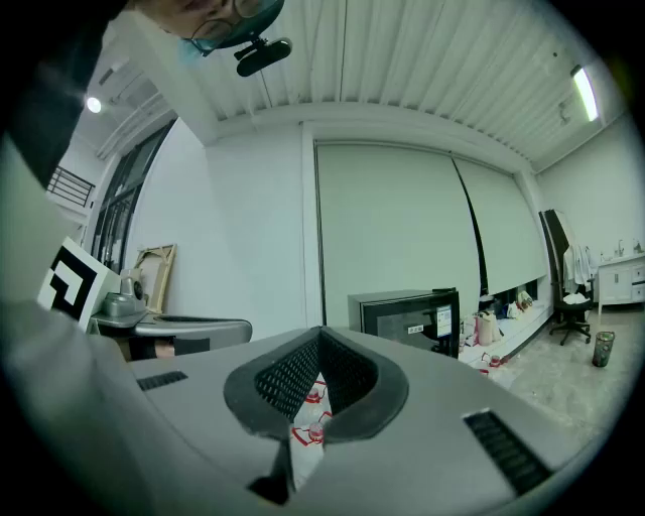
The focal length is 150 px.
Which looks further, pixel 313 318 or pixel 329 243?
pixel 329 243

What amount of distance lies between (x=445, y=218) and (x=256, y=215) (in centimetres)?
195.0

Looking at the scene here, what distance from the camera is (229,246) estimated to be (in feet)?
3.852

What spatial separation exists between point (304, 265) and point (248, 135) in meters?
1.648

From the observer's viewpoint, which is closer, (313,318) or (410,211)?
(313,318)

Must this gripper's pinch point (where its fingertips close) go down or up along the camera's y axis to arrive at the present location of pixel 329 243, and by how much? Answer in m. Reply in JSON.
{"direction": "up", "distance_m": 0.153}

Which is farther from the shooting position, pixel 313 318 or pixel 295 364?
pixel 313 318

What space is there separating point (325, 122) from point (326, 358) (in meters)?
1.983

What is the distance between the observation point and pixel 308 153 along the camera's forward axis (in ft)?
4.266

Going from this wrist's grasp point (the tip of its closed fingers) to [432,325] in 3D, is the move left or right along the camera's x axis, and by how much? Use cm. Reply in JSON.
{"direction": "right", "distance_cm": 41.6}

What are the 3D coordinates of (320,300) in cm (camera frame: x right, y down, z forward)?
(-1.6, 33.8, 109.1)

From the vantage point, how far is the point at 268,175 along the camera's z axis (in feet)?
4.188

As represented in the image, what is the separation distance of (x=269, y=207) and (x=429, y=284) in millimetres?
1631

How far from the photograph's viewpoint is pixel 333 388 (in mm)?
78

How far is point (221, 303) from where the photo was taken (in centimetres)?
110.2

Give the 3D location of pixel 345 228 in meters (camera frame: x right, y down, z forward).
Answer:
(0.198, -0.240, 1.345)

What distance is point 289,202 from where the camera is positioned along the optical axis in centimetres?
122.4

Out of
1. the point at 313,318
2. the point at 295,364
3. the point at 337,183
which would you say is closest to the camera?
the point at 295,364

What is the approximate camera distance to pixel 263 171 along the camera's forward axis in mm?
1286

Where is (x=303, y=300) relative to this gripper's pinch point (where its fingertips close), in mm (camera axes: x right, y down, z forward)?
(-136, 287, 984)

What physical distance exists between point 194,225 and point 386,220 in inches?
73.84

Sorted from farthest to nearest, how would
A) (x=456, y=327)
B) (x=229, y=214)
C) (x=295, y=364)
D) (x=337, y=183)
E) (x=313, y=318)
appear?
(x=337, y=183) → (x=229, y=214) → (x=313, y=318) → (x=456, y=327) → (x=295, y=364)

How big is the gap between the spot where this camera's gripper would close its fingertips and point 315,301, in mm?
1000

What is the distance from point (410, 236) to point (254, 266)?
143.5 centimetres

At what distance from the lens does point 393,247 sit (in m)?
1.325

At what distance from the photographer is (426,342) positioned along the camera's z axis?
456 mm

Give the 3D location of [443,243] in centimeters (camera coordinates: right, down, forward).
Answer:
(126.8, -12.1, 135.1)
